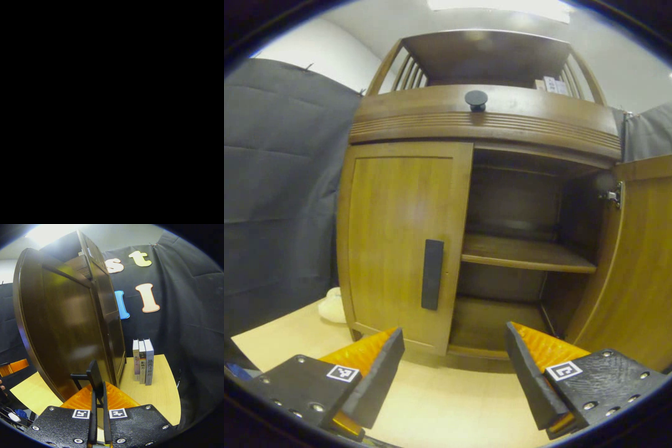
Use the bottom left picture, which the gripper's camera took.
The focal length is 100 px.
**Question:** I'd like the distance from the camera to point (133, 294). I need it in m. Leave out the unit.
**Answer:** 0.199

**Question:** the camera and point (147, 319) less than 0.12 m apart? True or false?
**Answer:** false

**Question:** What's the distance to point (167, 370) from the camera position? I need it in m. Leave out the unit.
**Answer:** 0.115

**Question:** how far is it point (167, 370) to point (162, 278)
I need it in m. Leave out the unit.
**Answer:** 0.208

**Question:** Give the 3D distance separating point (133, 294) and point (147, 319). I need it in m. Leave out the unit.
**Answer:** 0.067

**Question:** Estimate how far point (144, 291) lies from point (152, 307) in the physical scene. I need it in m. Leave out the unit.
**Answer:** 0.043

